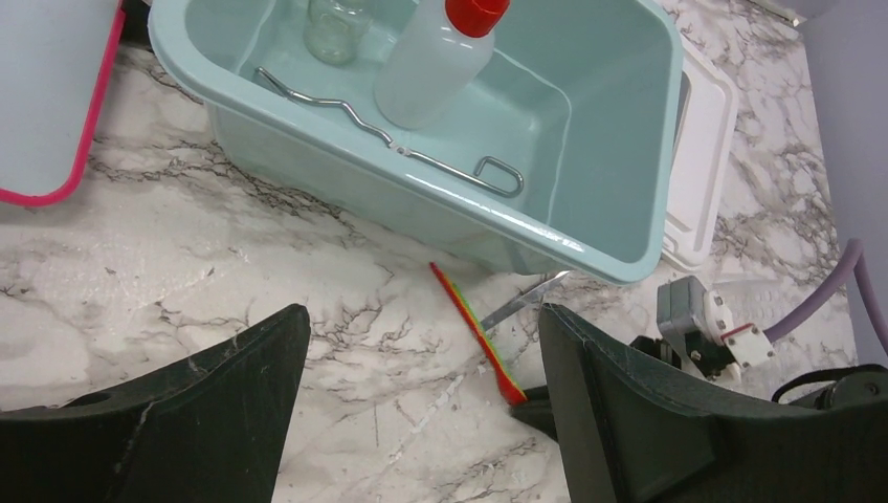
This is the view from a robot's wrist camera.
[request] fingertips to the teal bin seen at column 565, row 110, forward component along the gripper's pointing direction only? Measure in centimeters.
[reply] Roughly 28.8 centimetres ahead of the tips.
[request] Would the bottle seen at column 442, row 52 remain out ahead of the end effector after it moves 10 centimetres forward?
[reply] Yes
[request] How much left-right adjustment before the fingers are lined up with the teal bin seen at column 565, row 110? Measure in centimeters.
[reply] Approximately 11.8 centimetres right.
